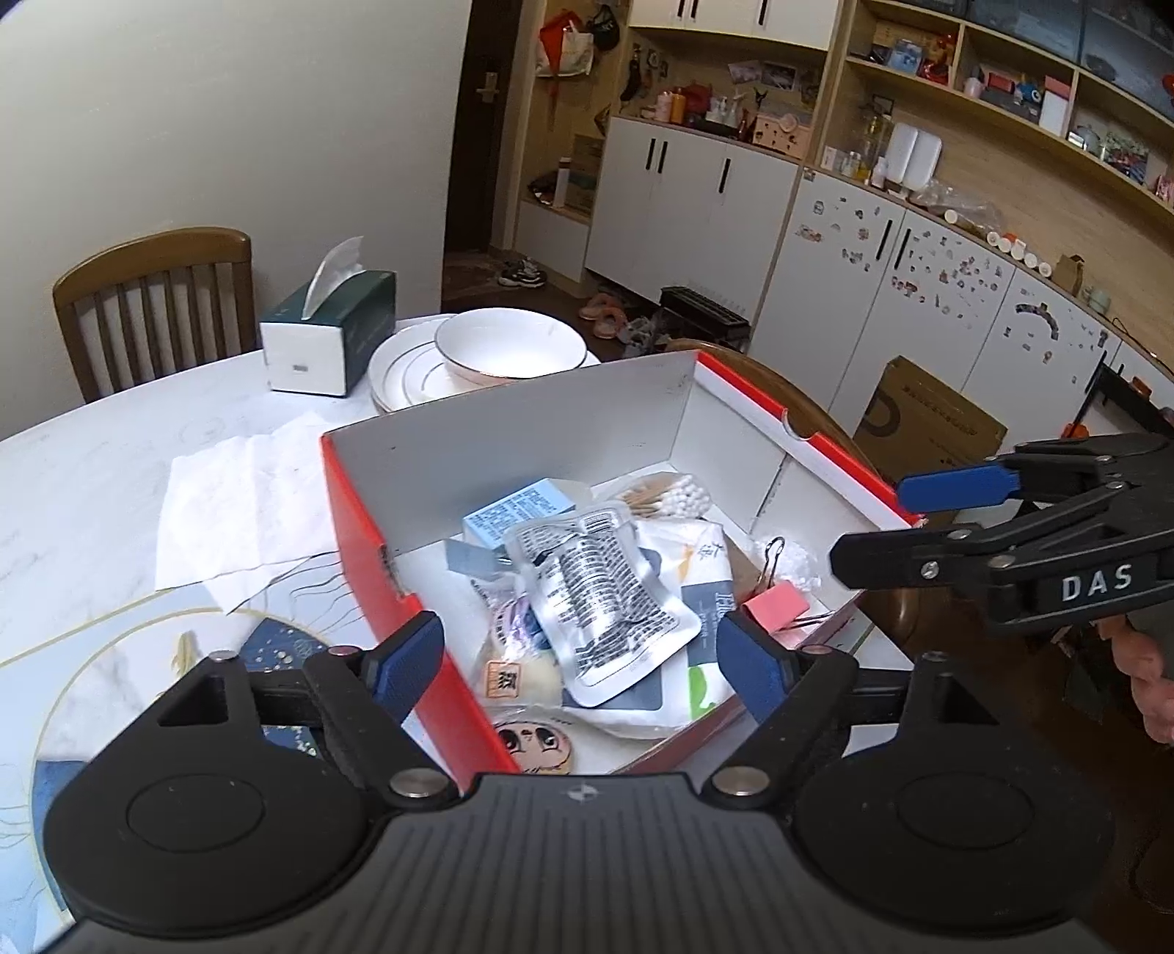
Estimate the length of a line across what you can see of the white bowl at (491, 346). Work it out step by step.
Actual size ≈ 11.1 cm
Opposite edges: (440, 351), (579, 334)
Apparent size = sqrt((579 - 440)^2 + (351 - 334)^2) = 140 px
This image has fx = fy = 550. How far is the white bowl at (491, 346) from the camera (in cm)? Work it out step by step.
Distance = focal length * actual size / apparent size = 550 * 11.1 / 140 = 43.6 cm
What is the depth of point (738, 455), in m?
0.396
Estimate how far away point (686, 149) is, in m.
1.889
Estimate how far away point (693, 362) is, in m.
0.401
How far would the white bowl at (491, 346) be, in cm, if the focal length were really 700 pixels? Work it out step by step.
Distance = focal length * actual size / apparent size = 700 * 11.1 / 140 = 55.5 cm
